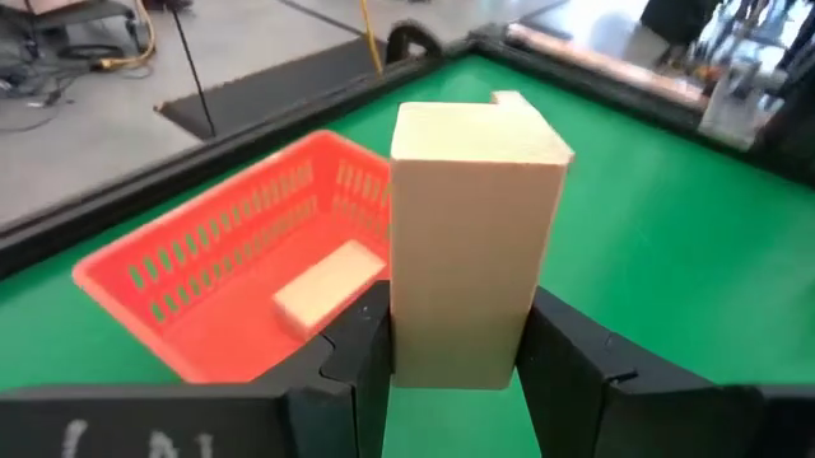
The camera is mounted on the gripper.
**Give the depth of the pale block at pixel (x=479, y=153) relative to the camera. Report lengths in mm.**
71 millimetres

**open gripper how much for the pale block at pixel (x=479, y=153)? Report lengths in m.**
0.029 metres

